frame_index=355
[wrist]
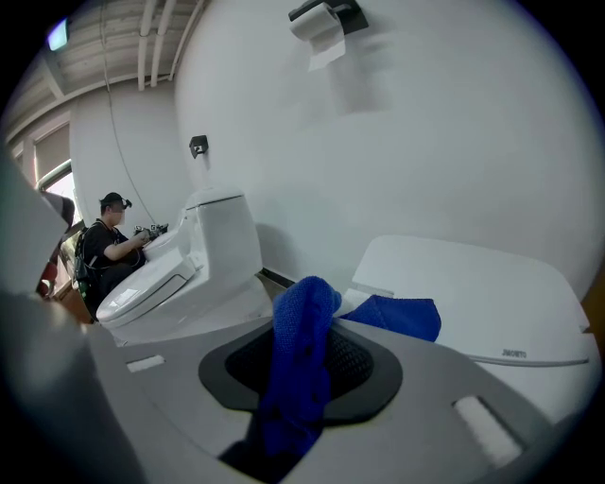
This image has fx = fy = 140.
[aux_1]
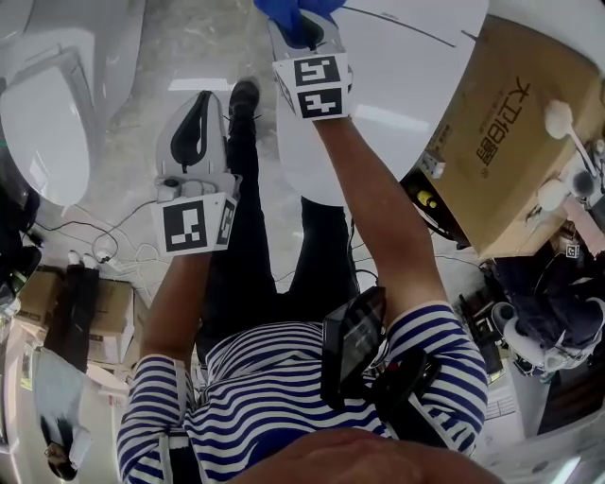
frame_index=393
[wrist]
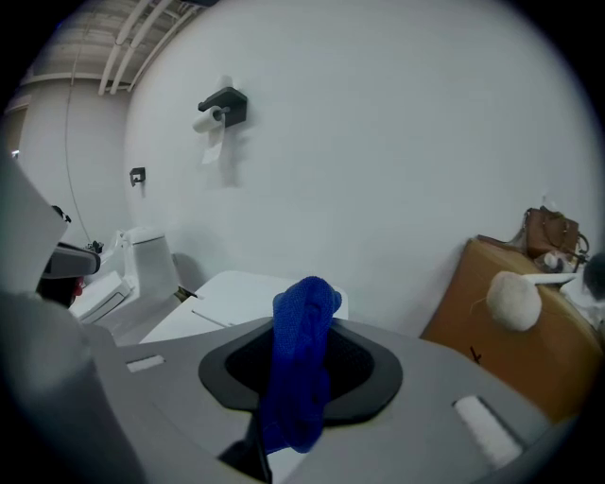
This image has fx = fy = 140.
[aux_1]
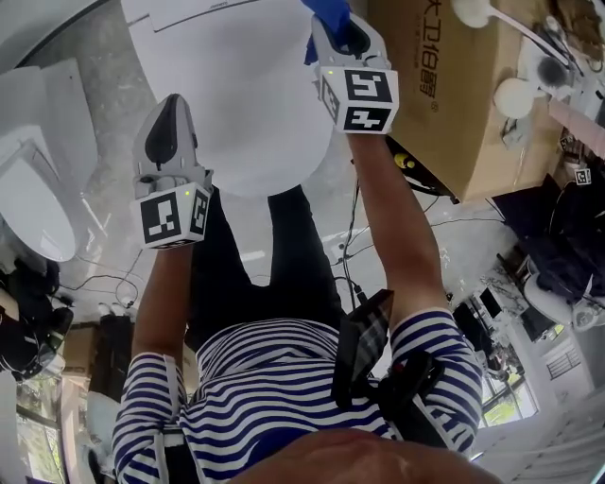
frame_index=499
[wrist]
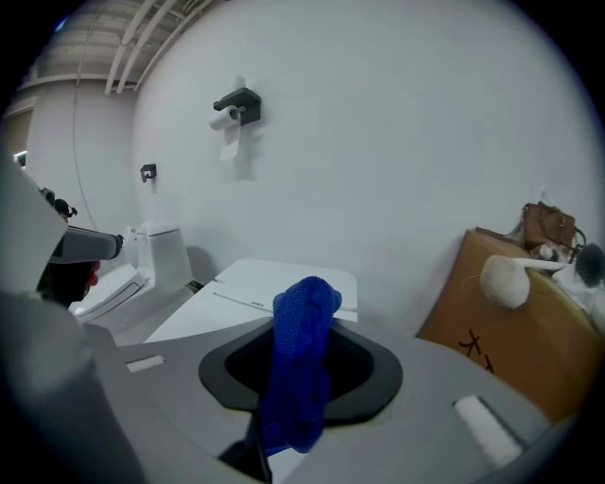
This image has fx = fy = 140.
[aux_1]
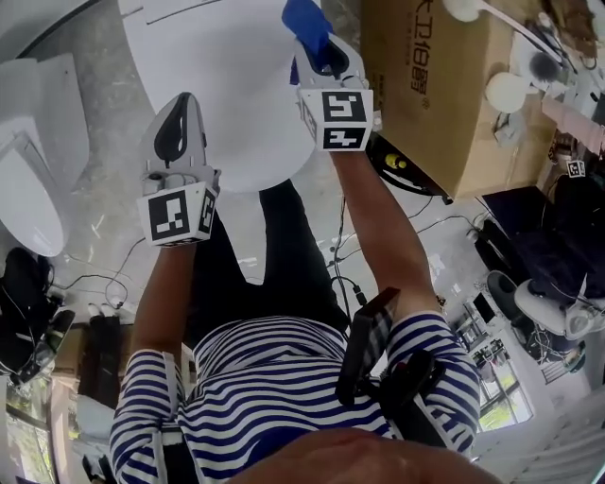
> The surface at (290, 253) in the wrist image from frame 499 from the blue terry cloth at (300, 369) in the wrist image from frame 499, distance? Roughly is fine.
52 centimeters
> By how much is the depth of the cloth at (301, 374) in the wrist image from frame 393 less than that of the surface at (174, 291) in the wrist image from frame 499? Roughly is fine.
51 centimeters
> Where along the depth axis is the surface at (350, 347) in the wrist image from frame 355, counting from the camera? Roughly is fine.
6 centimeters
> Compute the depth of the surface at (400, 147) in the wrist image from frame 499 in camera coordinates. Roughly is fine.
32 centimeters
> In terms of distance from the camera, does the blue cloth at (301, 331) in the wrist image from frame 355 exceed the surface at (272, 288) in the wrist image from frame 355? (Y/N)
N
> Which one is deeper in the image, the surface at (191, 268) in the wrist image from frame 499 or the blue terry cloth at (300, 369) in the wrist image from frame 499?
the surface at (191, 268) in the wrist image from frame 499
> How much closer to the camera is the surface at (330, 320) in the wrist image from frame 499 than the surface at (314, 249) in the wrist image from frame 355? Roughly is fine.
50 centimeters
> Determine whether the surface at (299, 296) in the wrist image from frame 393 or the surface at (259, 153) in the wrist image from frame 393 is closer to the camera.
the surface at (299, 296) in the wrist image from frame 393
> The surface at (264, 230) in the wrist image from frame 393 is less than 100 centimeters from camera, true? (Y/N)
Y
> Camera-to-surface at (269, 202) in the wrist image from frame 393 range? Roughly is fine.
47 centimeters
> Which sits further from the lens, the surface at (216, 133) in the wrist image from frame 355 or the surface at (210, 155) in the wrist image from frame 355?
the surface at (210, 155) in the wrist image from frame 355
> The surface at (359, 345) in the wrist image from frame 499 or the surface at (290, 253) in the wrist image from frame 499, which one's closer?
the surface at (359, 345) in the wrist image from frame 499
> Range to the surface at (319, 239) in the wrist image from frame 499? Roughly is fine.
52 centimeters
